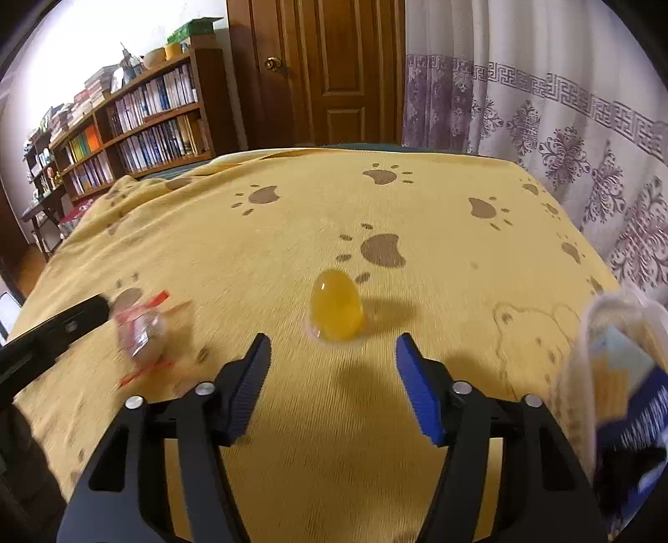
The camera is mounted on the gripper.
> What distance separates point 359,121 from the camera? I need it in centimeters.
Looks like 105.4 centimeters.
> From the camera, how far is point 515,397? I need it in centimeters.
Roughly 11.7 centimeters.
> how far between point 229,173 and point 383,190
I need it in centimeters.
21.8 centimeters
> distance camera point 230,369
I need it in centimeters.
It's roughly 8.8 centimeters from the lens.
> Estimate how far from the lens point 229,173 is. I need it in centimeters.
It's about 33.0 centimeters away.
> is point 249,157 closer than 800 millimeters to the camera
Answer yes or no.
Yes.
